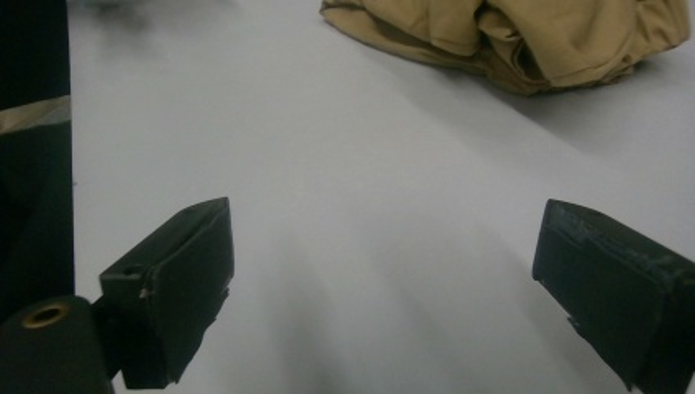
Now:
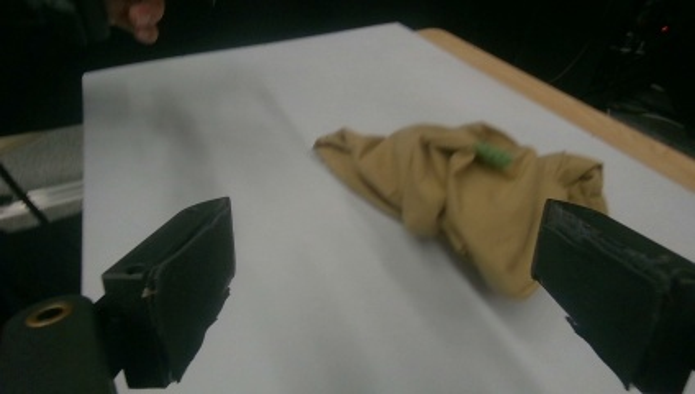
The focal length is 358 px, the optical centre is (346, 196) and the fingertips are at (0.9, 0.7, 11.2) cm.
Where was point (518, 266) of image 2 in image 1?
[585, 45]
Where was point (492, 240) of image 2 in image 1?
[550, 14]
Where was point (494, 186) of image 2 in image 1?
out of view
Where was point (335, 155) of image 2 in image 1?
[346, 14]
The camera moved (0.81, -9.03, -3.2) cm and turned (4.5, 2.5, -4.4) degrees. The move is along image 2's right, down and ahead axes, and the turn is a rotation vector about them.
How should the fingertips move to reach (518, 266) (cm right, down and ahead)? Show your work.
Same point in image 1: (585, 45)
Lens distortion: small
With the camera's turn undone = (585, 45) rotated by (-4.5, -2.5, 4.4) degrees = (566, 98)
Parallax in y = 98 - 266 = -168 px
Pixels from centre = 98 - 196 = -98 px
Depth = (focal length · move down - pixels from centre · move ahead) / parallax = (358 · (-9.03) - (-98) · (-3.2)) / (-168) = (-3232.74 - 313.6) / (-168) = -3546.34 / (-168) = 21.1 cm
Right of the camera = (x - centre x) · depth / focal length = (518 - 346) · 21.1 / 358 = 10.1 cm
Down from the camera = (y - centre y) · depth / focal length = (266 - 196) · 21.1 / 358 = 4.1 cm
From the fingertips = (right, down, depth) - fingertips = (10.1, 4.1, 21.1) - (0.9, 0.7, 11.2) = (9.2, 3.4, 9.9) cm
If I closed now, would that point be between the fingertips? no
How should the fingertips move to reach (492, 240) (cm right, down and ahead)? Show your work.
Same point in image 1: (550, 14)
Lens distortion: small
With the camera's turn undone = (550, 14) rotated by (-4.5, -2.5, 4.4) degrees = (535, 66)
Parallax in y = 66 - 240 = -174 px
Pixels from centre = 66 - 196 = -130 px
Depth = (focal length · move down - pixels from centre · move ahead) / parallax = (358 · (-9.03) - (-130) · (-3.2)) / (-174) = (-3232.74 - 416) / (-174) = -3648.74 / (-174) = 21.0 cm
Right of the camera = (x - centre x) · depth / focal length = (492 - 346) · 21.0 / 358 = 8.6 cm
Down from the camera = (y - centre y) · depth / focal length = (240 - 196) · 21.0 / 358 = 2.6 cm
From the fingertips = (right, down, depth) - fingertips = (8.6, 2.6, 21.0) - (0.9, 0.7, 11.2) = (7.7, 1.9, 9.8) cm
If I closed now, would that point be between the fingertips? no
